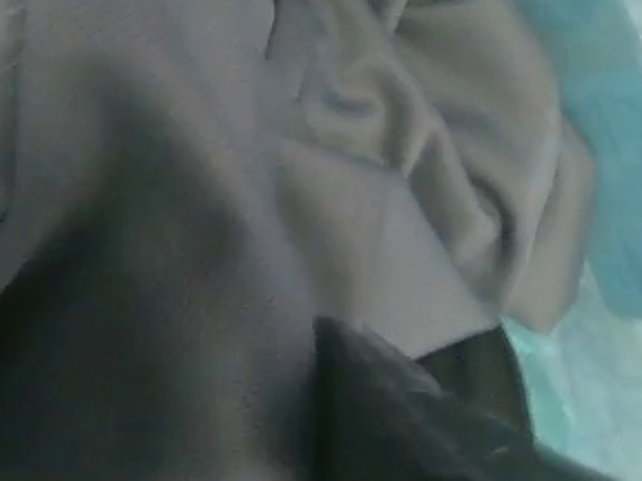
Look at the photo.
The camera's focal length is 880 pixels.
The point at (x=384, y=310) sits 17.9 centimetres from the camera.
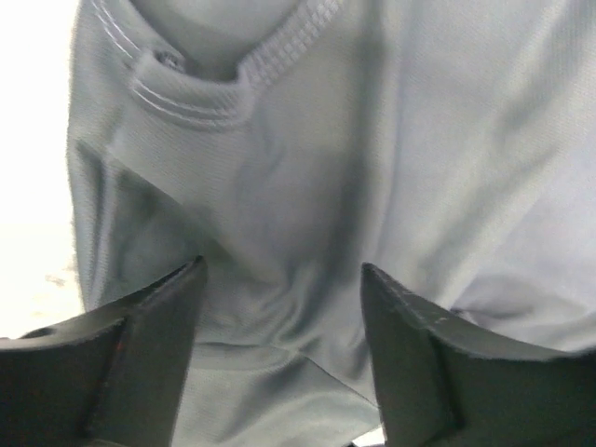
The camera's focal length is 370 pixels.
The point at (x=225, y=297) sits 16.6 centimetres from the camera.
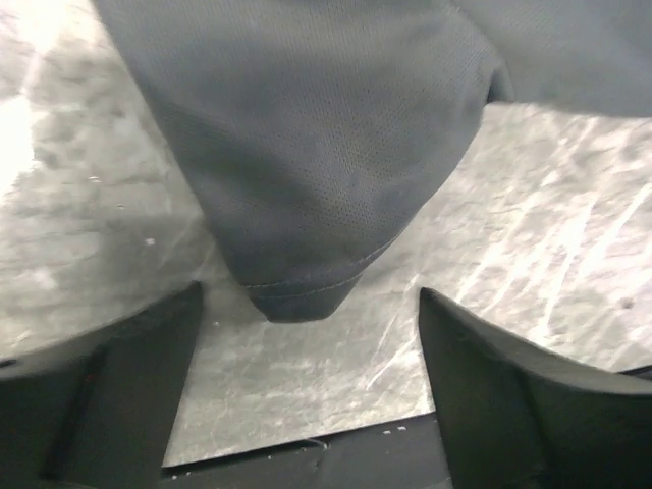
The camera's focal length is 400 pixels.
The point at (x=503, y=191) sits 19.0 centimetres from the camera.
